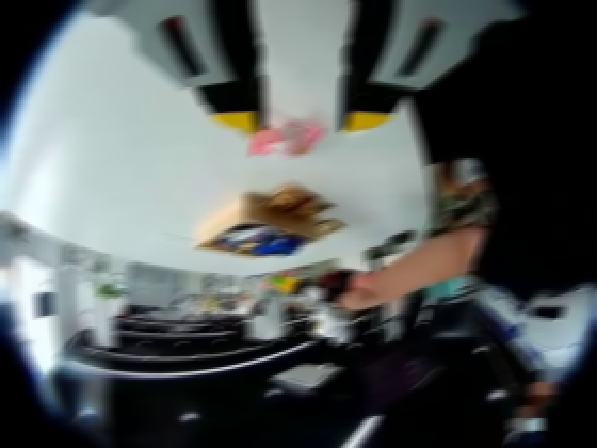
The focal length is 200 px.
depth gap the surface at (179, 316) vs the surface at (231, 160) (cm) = 449.2
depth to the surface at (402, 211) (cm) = 44.4
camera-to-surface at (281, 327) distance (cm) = 512.2
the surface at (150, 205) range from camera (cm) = 28.4
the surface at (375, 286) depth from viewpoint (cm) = 35.4
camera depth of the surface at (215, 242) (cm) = 30.5
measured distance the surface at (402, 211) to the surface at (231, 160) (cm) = 40.6
